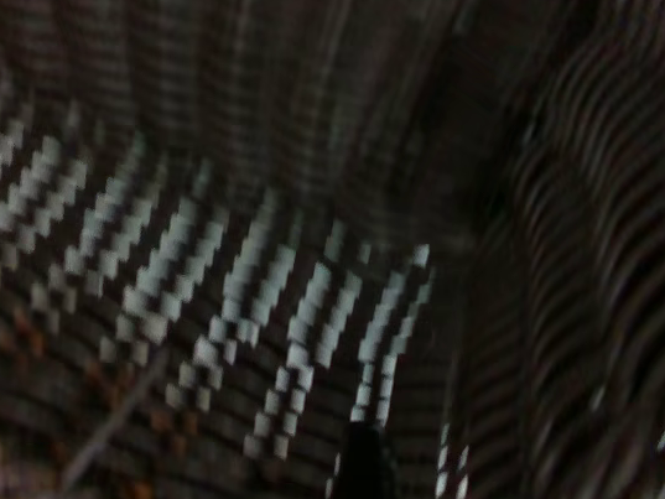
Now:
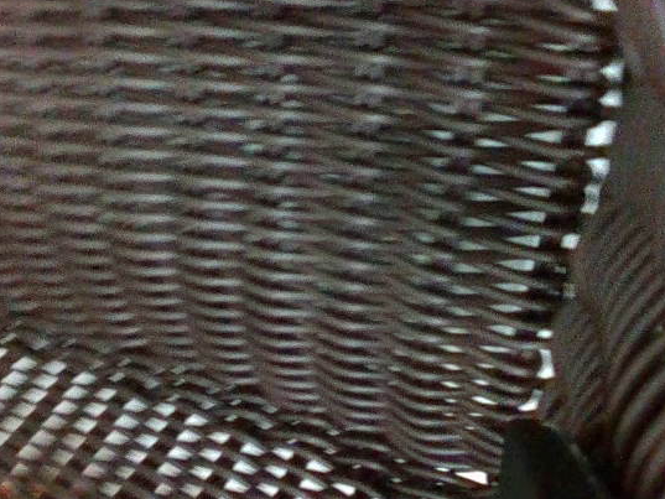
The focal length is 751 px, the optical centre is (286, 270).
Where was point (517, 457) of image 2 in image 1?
on the gripper
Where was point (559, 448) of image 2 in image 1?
on the gripper
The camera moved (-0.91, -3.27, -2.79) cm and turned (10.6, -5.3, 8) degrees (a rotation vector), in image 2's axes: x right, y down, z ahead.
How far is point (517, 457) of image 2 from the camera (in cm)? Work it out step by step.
Same point in image 1: it moves with the camera, so can't triangulate
Depth: about 11.4 cm
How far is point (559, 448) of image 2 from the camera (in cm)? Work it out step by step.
Same point in image 1: it moves with the camera, so can't triangulate
Depth: about 11.2 cm
